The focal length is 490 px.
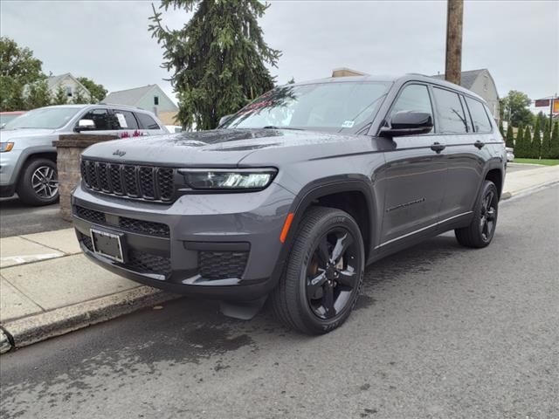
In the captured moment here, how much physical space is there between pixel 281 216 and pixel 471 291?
2292 mm

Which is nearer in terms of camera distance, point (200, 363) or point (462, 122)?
point (200, 363)

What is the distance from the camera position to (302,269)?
2.88 metres

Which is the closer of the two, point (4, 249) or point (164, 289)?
point (164, 289)

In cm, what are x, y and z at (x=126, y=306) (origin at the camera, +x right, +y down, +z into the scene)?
(-116, 74, 371)

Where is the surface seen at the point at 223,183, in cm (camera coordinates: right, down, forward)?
(-30, -14, 265)

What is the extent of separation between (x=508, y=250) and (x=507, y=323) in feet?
8.31

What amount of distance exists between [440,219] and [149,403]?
3.09 metres

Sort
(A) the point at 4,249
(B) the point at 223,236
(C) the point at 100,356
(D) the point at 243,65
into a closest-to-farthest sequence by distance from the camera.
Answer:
(B) the point at 223,236 → (C) the point at 100,356 → (A) the point at 4,249 → (D) the point at 243,65

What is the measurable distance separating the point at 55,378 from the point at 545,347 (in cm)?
294

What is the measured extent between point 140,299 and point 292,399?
175cm

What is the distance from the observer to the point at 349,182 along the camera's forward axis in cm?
317

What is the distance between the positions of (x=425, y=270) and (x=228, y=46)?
10.7m

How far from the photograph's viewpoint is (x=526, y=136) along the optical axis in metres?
34.6

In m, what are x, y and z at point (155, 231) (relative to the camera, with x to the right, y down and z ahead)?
(-0.69, 0.12, 2.72)

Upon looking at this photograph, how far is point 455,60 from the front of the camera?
10.1 metres

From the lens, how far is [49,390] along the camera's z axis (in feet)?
8.75

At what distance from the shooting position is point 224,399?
8.23 ft

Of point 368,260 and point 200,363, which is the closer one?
point 200,363

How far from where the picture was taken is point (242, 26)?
570 inches

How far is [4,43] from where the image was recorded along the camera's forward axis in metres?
40.1

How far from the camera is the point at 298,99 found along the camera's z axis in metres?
4.23

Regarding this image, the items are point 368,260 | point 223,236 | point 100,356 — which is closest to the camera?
point 223,236
